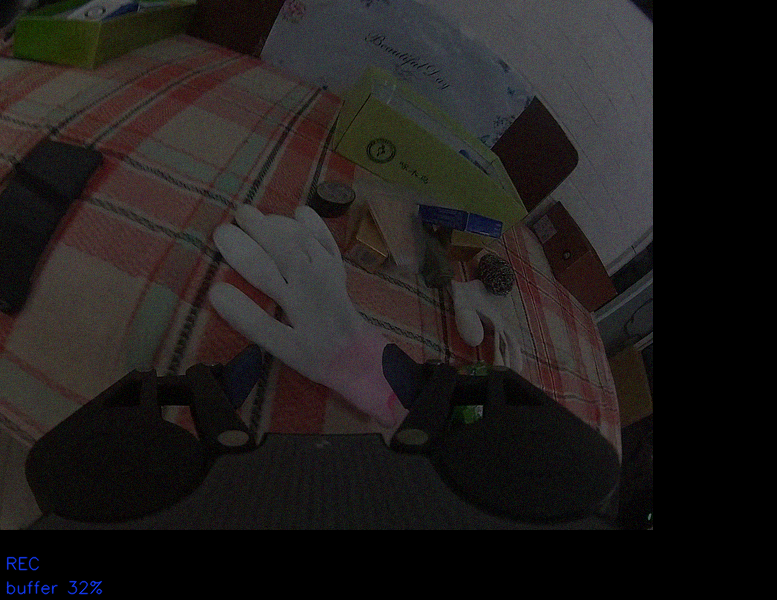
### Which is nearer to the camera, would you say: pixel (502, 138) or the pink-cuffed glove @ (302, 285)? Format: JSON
{"value": "pink-cuffed glove @ (302, 285)"}

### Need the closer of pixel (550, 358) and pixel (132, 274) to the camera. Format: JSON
{"value": "pixel (132, 274)"}

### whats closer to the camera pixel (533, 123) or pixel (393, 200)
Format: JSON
{"value": "pixel (393, 200)"}

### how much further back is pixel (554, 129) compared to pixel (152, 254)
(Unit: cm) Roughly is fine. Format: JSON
{"value_cm": 27}

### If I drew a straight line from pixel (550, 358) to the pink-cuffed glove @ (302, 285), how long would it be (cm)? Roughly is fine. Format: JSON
{"value_cm": 42}

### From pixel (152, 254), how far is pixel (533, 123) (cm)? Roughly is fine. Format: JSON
{"value_cm": 67}

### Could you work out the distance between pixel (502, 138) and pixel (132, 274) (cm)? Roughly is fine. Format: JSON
{"value_cm": 65}

